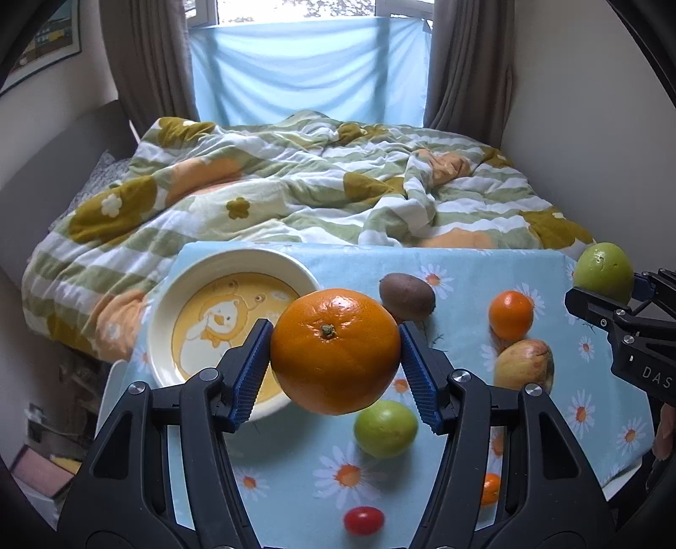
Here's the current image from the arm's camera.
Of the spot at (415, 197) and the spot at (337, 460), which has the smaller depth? the spot at (337, 460)
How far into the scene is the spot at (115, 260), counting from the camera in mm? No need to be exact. ~514 millimeters
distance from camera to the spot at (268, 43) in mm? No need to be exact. ~974 millimeters
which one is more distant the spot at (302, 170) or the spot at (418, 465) the spot at (302, 170)
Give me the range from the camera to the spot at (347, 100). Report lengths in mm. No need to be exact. ~1247 millimeters
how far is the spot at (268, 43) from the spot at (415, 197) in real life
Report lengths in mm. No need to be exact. ~1171 millimeters
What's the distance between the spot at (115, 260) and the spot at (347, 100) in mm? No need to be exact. ~1317 millimeters
